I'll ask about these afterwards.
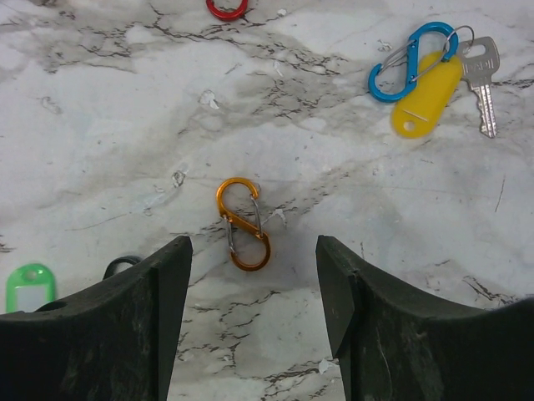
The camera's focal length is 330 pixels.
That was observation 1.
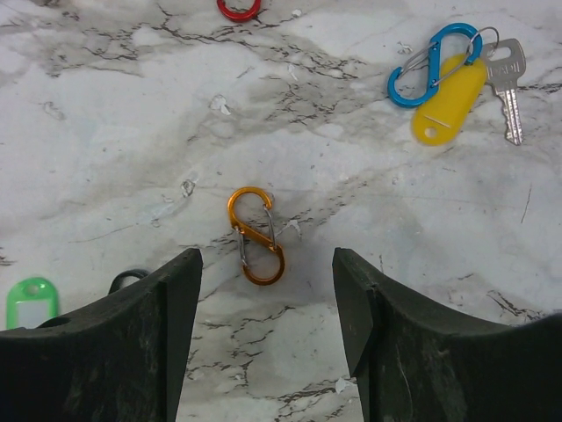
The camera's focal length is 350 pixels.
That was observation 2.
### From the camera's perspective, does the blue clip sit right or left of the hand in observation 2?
Right

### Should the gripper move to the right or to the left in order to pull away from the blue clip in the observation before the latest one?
Left

